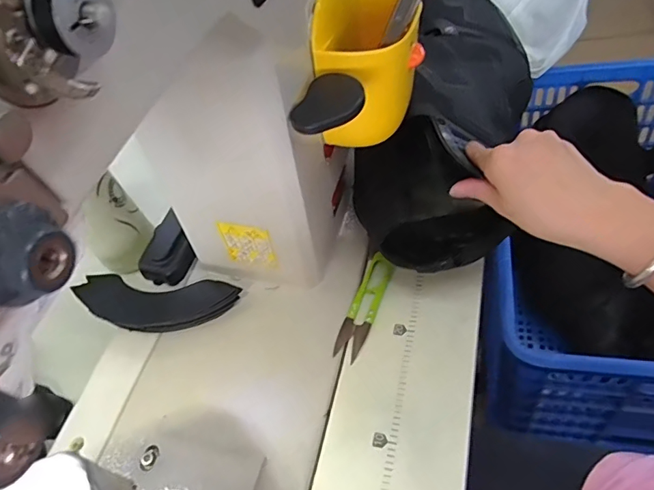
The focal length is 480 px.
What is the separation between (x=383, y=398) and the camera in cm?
40.7

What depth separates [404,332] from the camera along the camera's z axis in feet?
1.446

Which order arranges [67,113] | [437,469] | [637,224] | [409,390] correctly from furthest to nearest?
[409,390] > [437,469] > [637,224] > [67,113]

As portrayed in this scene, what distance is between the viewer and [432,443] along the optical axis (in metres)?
0.375

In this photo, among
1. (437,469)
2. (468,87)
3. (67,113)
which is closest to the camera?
(67,113)

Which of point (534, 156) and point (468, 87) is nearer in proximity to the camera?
point (534, 156)

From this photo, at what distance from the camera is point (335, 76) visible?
35.1 centimetres

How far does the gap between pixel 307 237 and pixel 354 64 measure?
15.0 cm

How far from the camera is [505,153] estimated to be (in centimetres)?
35.2

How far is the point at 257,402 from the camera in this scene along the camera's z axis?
0.417 m

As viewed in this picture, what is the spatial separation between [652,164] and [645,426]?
571mm

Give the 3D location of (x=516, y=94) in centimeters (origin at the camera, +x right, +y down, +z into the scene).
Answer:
(20.2, -16.1, 51.2)

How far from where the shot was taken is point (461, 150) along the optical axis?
1.411ft

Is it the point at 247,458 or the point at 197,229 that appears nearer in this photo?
the point at 247,458

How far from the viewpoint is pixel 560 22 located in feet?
2.163

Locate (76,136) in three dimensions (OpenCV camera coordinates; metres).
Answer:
(-0.078, -0.034, 0.149)

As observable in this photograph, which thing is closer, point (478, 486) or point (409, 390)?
point (409, 390)

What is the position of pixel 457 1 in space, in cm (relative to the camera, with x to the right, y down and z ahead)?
(14.5, -27.0, 53.3)

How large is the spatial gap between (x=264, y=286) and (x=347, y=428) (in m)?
0.163

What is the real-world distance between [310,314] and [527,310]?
590 mm

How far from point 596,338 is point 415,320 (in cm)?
55.1

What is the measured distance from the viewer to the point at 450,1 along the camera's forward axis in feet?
1.765

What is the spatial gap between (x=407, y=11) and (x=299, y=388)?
310mm
